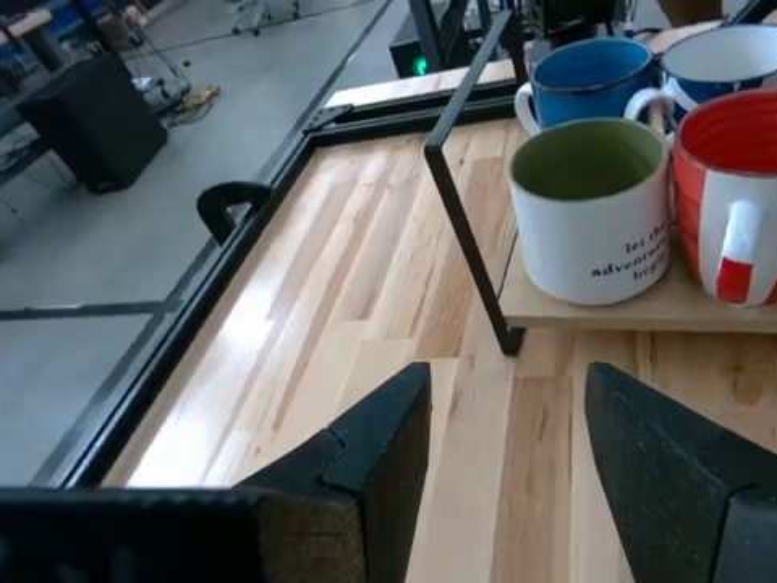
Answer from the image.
1. To push the blue mug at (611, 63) aside, should the gripper travel along the left or right part of the frame?
(A) right
(B) left
A
2. Drag the blue mug horizontally toward the nearest side edge of the frame. Which of its sides is at the front, right or left?
(A) left
(B) right
B
